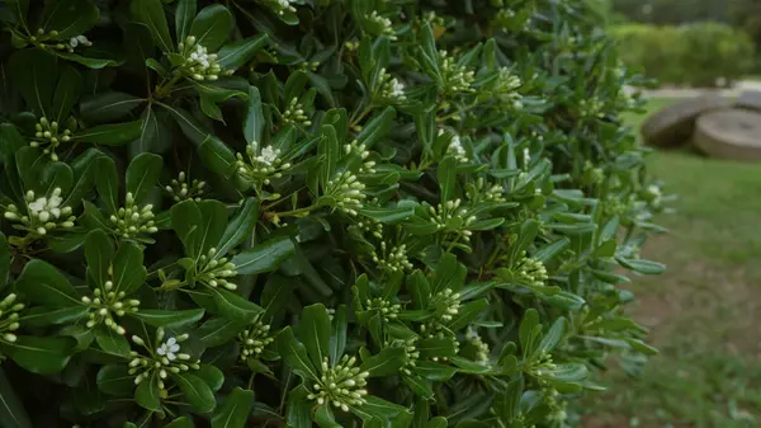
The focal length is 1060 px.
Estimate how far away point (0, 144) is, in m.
0.93
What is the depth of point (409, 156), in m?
1.24
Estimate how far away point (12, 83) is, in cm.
98.6
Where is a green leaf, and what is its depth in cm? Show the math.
Pixel: (170, 316)
Edges: (135, 316), (202, 316)
Apparent size = 202 - 135 = 67 px
Real size ≈ 5.8 cm
Depth = focal length * real size / apparent size = 1060 * 5.8 / 67 = 91.8 cm
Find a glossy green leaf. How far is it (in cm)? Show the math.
Pixel: (110, 133)
Edges: (71, 139), (141, 130)
Apparent size = sqrt((141 - 71)^2 + (139 - 130)^2) = 71 px
Real size ≈ 6.5 cm
Depth = focal length * real size / apparent size = 1060 * 6.5 / 71 = 97.0 cm
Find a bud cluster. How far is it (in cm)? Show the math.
Pixel: (160, 360)
Edges: (130, 367), (197, 360)
Apparent size = sqrt((197 - 130)^2 + (367 - 360)^2) = 67 px
Real size ≈ 6.0 cm
Depth = focal length * real size / apparent size = 1060 * 6.0 / 67 = 94.9 cm
